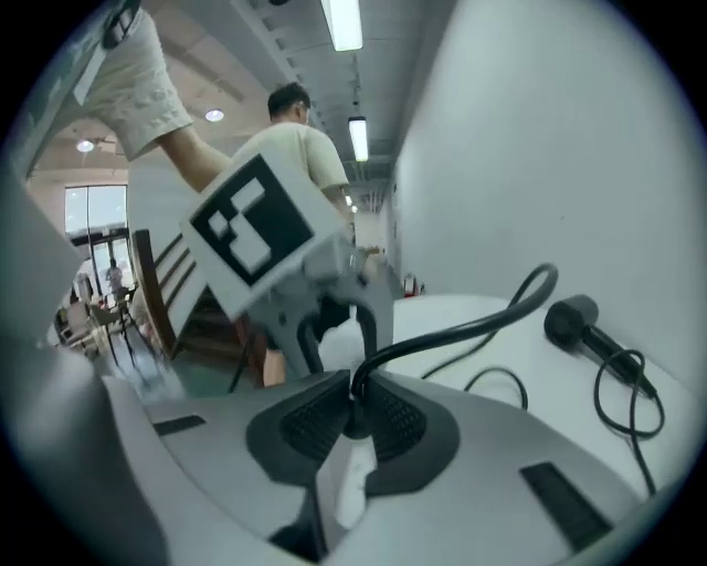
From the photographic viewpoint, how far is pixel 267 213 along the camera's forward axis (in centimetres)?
8.0

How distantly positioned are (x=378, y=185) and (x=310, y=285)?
15.496 feet

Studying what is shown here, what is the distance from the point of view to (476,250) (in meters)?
0.714

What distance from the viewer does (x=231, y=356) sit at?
130.1 centimetres

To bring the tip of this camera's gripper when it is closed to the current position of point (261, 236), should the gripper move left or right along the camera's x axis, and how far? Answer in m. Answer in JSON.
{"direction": "left", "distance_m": 0.045}

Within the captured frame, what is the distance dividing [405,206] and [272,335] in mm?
2585

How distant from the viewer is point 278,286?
113mm

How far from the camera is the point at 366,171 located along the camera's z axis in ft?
11.484

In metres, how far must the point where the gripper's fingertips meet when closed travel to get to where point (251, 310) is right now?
0.084

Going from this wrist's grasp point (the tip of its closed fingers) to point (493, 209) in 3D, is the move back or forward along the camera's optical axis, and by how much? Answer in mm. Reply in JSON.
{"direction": "forward", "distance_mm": 438}

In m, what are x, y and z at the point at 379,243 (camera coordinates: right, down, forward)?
(0.605, -1.137, 4.319)

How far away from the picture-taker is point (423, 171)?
1.354 meters

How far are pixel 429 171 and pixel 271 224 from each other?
1.640 meters

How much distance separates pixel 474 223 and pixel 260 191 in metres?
0.937

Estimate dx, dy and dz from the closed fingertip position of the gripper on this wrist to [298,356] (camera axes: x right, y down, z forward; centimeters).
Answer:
(-4.3, 0.8, 2.8)

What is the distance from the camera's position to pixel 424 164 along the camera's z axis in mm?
1292

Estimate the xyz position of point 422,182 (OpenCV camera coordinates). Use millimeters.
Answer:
(654, -1030, 1440)

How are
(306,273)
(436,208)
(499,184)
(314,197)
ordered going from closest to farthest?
(314,197)
(306,273)
(499,184)
(436,208)

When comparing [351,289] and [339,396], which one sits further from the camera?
[351,289]

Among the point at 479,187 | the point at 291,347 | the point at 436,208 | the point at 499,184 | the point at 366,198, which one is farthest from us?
the point at 366,198

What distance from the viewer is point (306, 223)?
0.281 feet

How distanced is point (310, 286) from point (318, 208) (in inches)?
2.29

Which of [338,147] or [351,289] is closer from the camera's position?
[351,289]

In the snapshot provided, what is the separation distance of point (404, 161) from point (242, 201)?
2722 mm

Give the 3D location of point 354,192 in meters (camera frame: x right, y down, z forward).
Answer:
(-0.070, -2.529, 4.154)

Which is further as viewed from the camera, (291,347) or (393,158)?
(393,158)

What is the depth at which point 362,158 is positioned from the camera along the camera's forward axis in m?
2.572
